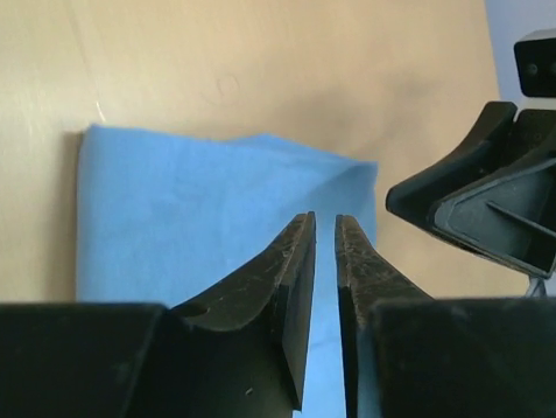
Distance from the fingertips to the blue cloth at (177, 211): 0.12 m.
